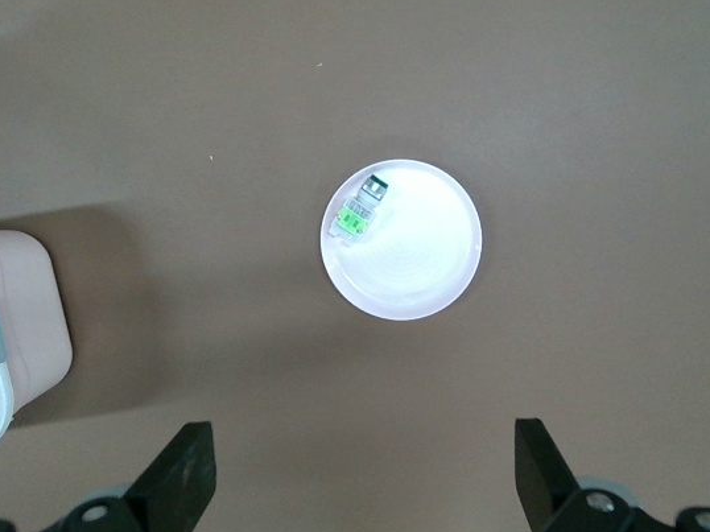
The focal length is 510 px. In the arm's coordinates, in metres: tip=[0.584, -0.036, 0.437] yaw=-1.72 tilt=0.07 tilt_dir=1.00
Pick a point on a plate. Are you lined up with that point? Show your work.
Plate: at (412, 264)
Spot straight below the gripper: (409, 261)
Gap right in the image ≈ 0.003 m
Gap up in the image ≈ -0.004 m
Image right, in the arm's axes = (cos(yaw), sin(yaw)) = (cos(-1.72), sin(-1.72)) = (-0.149, -0.989)
Image up, in the arm's axes = (-sin(yaw), cos(yaw)) = (0.989, -0.149)
Move = gap right × image right + gap up × image up = 0.003 × (-0.149, -0.989) + (-0.004) × (0.989, -0.149) = (-0.004, -0.002) m
New position = tip + move = (0.584, -0.036) + (-0.004, -0.002) = (0.580, -0.038) m
Length of the move = √((-0.004)² + (-0.002)²) = 0.004 m
Lined up (within 0.02 m)? 0.004 < 0.02, so yes
